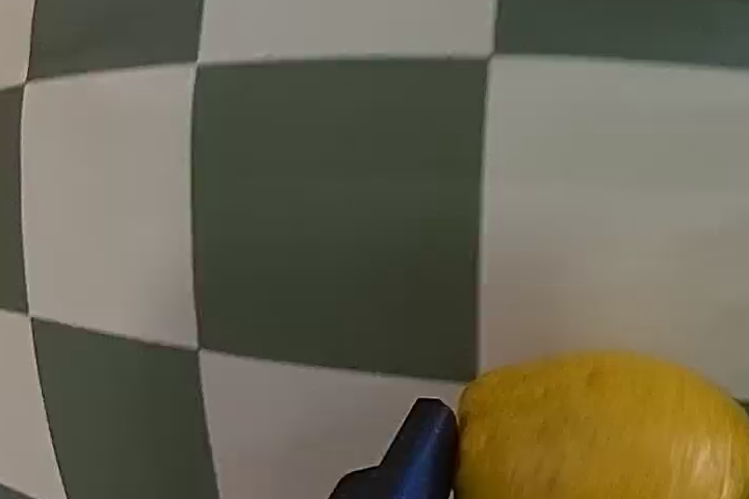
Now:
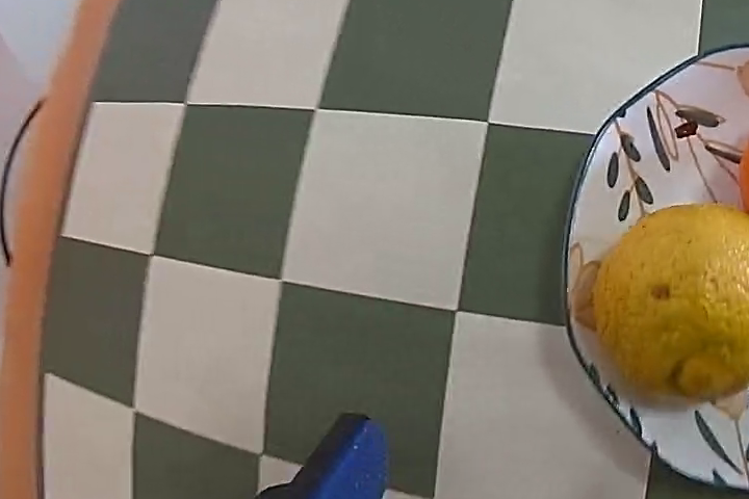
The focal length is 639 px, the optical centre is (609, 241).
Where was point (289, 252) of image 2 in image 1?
out of view
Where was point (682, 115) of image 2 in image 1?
out of view
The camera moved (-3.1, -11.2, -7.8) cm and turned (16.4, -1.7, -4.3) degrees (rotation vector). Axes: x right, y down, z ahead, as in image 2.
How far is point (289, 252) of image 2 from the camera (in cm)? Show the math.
In image 1: out of view, so can't triangulate
Depth by eye ≈ 24.1 cm
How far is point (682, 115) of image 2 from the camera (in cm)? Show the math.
In image 1: out of view, so can't triangulate
Depth by eye ≈ 22.6 cm
